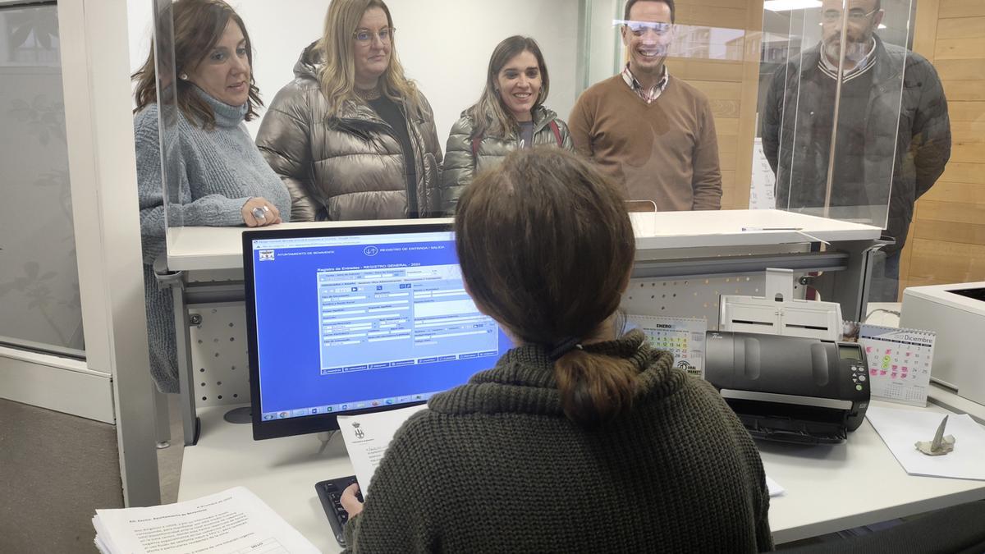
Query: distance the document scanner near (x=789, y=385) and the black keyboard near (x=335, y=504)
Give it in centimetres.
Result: ~77 cm
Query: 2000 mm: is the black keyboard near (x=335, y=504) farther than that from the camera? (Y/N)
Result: N
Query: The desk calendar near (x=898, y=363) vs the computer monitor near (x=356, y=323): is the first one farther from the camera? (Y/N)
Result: Y
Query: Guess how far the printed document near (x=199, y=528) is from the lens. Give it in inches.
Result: ~52 in
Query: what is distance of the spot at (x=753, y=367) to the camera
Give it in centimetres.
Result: ~168 cm
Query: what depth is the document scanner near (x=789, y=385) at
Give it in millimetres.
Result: ~1651 mm
